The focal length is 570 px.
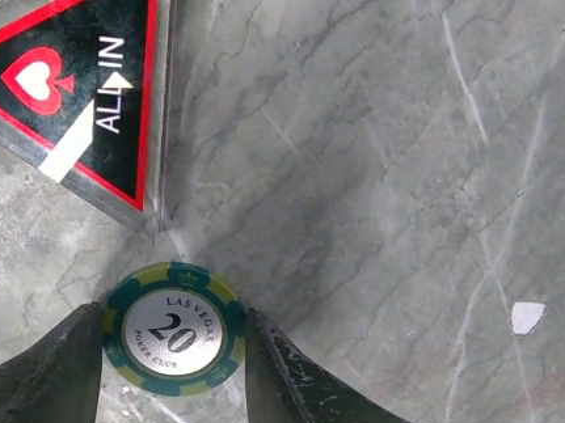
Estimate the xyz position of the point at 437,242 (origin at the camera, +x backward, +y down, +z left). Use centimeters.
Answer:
(-14.9, 0.8, -3.8)

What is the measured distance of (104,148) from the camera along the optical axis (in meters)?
0.126

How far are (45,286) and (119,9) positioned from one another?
2.85 inches

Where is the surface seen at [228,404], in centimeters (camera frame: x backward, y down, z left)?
(-15.9, 5.5, 1.6)

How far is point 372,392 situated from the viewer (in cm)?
16.1

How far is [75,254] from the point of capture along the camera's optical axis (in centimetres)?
14.0

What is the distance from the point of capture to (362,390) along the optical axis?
161 millimetres

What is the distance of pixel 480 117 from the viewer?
0.460 ft

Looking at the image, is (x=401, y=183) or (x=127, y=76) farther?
(x=401, y=183)

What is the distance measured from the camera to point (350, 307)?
0.152 metres

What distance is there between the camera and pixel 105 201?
0.447 feet

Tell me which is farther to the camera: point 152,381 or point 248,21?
point 152,381

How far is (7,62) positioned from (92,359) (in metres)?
0.068

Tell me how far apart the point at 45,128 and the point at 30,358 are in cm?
5.4

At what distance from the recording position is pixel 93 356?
0.116m

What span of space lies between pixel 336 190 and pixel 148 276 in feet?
0.169

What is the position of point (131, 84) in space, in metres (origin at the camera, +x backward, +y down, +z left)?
(-0.123, -0.028, 0.033)

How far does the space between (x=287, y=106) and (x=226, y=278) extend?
46mm

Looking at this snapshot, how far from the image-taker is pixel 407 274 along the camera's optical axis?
0.151m

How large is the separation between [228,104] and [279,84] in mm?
12
